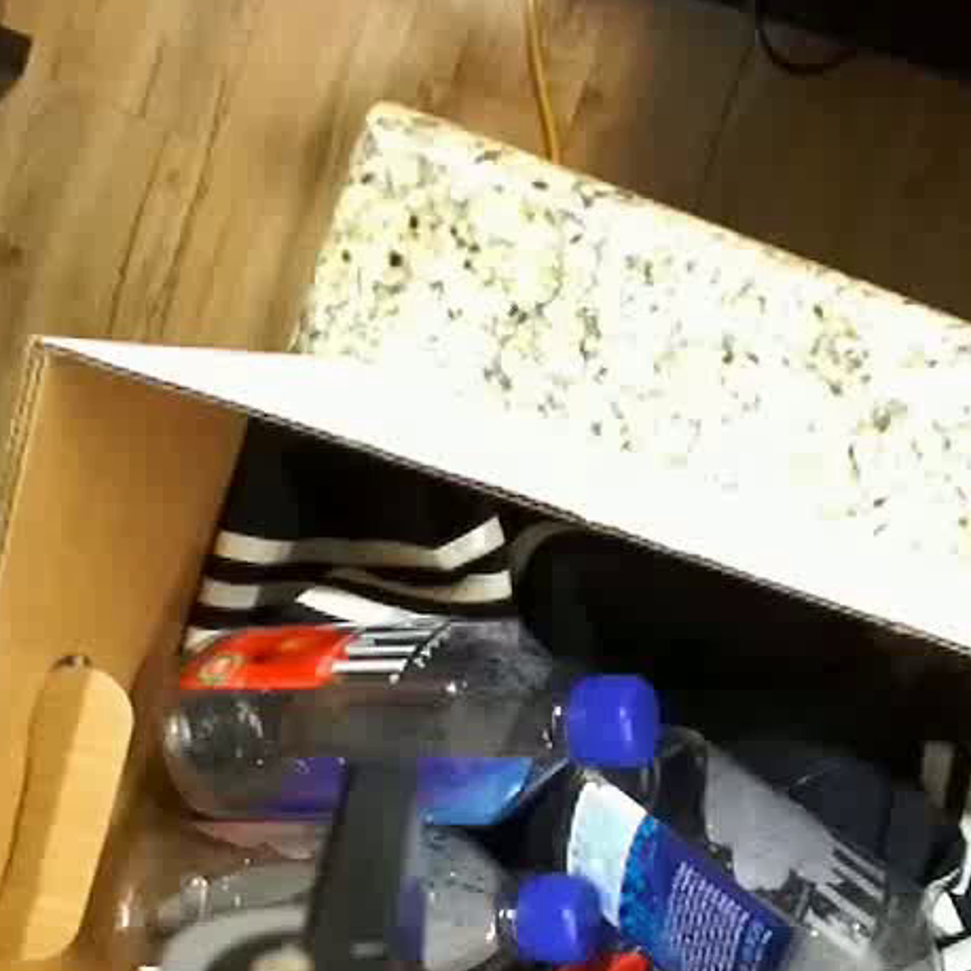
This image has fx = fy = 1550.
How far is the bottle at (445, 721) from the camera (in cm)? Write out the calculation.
True size ≈ 17.6 cm
Opposite edges: (171, 711), (657, 730)
Size in pixels = √((657 - 171)² + (730 - 711)²) = 486 px
Distance = focal length × true size / size in pixels = 1550 × 17.6 / 486 = 56.1 cm
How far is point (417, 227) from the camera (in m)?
0.660
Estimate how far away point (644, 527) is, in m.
0.441
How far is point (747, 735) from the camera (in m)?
0.549
